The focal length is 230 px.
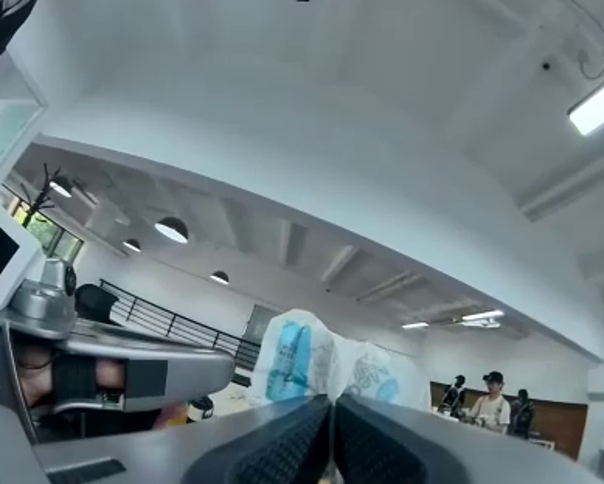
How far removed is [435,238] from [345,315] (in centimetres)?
535.0

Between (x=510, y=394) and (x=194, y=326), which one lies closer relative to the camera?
(x=510, y=394)

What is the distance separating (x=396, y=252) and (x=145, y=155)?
2.044m

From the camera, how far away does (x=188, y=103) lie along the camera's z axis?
198.8cm

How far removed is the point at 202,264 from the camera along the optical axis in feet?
22.295

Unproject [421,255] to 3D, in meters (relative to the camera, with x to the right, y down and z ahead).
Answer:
(0.884, 0.078, 1.624)

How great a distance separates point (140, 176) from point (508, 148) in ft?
20.767

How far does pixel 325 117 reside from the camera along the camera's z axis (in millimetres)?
2056

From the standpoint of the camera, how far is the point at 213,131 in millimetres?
1863

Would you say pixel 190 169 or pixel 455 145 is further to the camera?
pixel 455 145

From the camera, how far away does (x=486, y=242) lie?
1.785 metres

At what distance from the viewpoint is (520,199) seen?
2083mm

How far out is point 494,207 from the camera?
1.978 m

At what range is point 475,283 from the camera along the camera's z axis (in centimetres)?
160.2

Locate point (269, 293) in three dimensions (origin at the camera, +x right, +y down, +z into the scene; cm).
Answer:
(-95.9, 147.8, 670.7)

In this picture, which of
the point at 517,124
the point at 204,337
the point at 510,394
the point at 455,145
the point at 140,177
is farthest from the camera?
the point at 204,337

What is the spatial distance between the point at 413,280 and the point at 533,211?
111.86 inches

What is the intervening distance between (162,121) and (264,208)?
1.240 meters

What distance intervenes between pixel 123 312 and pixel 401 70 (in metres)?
8.306

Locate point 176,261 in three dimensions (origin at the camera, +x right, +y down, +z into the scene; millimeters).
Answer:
(-3741, 481, 6727)

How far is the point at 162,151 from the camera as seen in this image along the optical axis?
1.734 meters

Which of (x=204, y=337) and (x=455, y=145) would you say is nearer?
(x=455, y=145)

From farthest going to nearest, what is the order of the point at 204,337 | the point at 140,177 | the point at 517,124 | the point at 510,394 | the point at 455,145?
1. the point at 204,337
2. the point at 140,177
3. the point at 510,394
4. the point at 455,145
5. the point at 517,124
